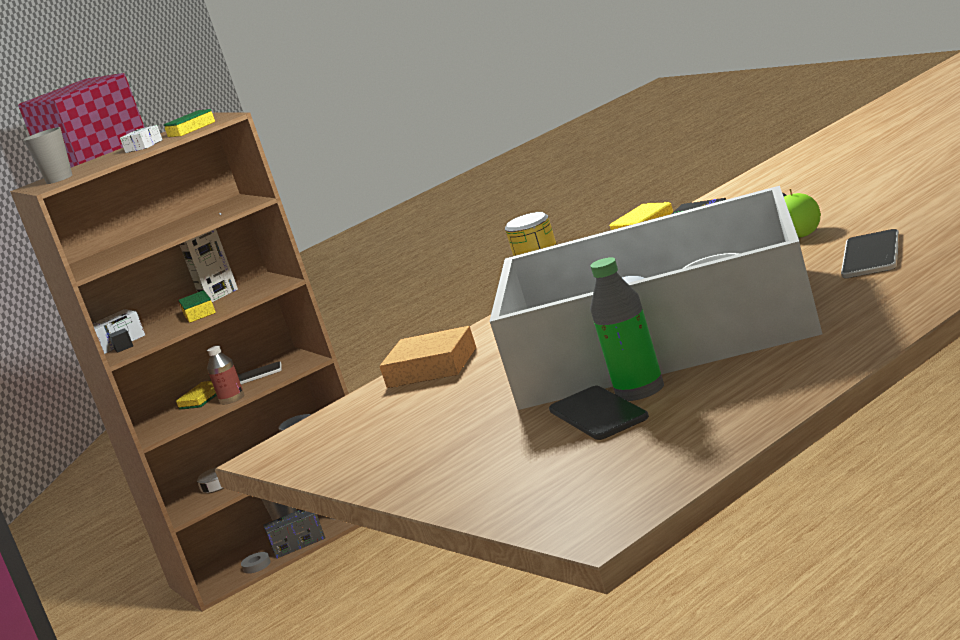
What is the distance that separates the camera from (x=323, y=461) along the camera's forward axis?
2.009 metres

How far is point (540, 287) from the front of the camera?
218.1 centimetres

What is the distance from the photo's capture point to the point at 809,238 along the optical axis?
226.4cm

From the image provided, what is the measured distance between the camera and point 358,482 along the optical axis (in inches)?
75.10

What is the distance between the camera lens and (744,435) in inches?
67.06

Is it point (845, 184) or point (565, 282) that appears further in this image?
point (845, 184)

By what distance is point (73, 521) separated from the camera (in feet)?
15.577

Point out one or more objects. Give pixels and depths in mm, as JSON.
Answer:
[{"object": "box", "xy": [428, 357], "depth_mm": 2167}, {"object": "bottle", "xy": [623, 334], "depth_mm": 1863}]

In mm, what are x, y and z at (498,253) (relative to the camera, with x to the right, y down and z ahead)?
(71, -255, 6139)

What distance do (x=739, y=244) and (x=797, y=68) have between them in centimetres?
575.1

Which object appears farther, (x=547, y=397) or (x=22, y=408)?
(x=22, y=408)

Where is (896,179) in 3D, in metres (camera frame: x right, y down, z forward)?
(0.626, -0.211, 2.404)

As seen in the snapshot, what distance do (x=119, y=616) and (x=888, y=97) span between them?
2284 millimetres

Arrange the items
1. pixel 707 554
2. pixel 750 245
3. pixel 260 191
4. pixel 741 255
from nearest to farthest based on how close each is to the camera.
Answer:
pixel 741 255 → pixel 750 245 → pixel 707 554 → pixel 260 191

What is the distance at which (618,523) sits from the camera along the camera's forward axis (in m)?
1.596

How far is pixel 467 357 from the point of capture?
2.210 meters

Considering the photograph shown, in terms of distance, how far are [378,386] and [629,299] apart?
0.493 m

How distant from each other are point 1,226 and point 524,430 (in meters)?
3.668
